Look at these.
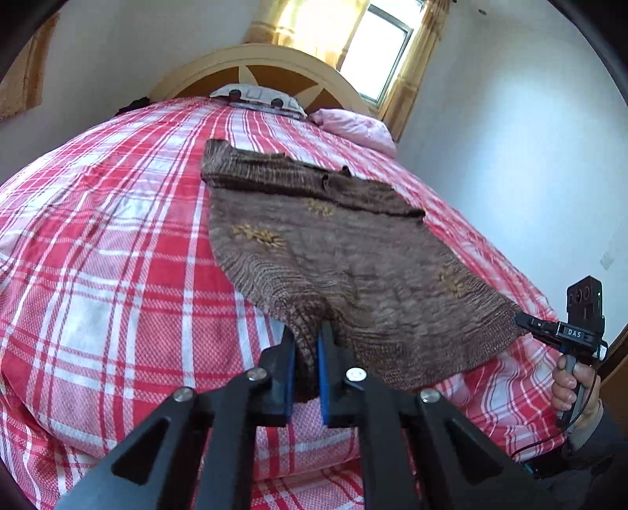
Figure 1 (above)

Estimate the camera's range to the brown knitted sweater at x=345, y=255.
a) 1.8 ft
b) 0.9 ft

b

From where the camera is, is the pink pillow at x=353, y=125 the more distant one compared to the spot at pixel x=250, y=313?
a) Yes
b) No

a

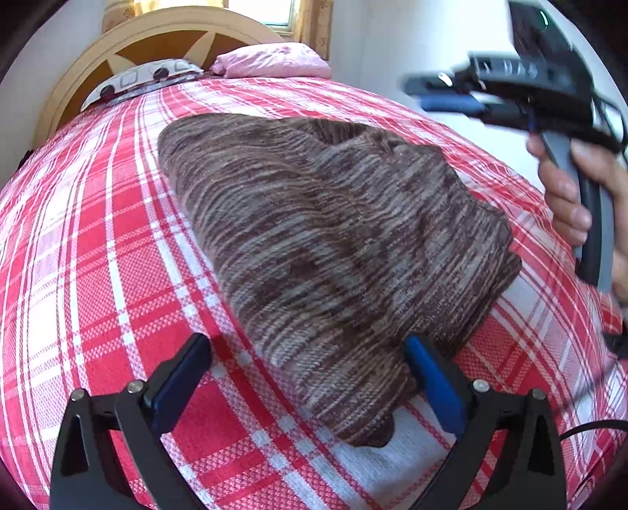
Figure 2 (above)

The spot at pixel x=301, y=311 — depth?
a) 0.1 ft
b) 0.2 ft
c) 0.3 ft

c

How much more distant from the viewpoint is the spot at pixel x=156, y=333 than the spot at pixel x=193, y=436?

0.1 ft

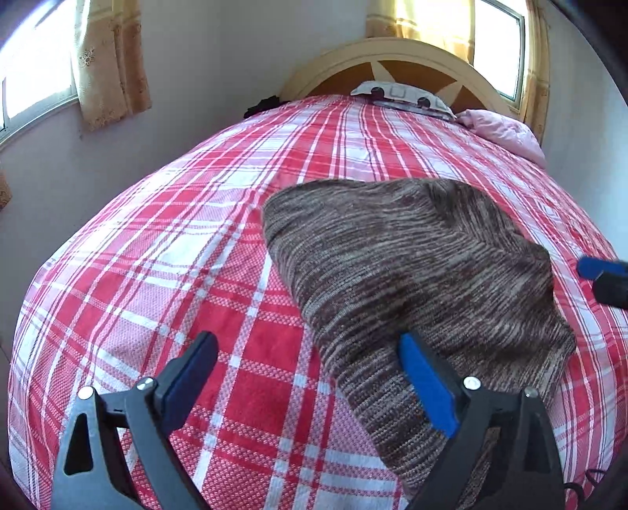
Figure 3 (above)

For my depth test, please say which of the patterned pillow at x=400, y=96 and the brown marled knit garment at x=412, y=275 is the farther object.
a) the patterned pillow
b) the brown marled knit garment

a

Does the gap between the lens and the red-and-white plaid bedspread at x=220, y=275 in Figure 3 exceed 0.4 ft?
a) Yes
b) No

a

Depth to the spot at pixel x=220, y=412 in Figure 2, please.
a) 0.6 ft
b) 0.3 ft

b

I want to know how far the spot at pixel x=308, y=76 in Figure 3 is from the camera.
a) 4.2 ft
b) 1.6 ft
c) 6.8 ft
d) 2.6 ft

a

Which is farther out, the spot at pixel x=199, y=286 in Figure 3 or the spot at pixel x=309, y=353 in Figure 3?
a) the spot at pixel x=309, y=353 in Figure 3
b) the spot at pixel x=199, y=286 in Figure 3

b

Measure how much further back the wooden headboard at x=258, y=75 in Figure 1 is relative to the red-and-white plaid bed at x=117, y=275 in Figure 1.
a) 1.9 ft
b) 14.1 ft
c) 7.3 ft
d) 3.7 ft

d

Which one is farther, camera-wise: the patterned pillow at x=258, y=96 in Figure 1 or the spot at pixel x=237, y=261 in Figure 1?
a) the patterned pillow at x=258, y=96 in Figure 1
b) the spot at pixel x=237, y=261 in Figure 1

a

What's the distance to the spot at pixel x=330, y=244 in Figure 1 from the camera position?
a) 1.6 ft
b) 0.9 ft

b

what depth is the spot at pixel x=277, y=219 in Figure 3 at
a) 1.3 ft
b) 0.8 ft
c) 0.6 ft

c

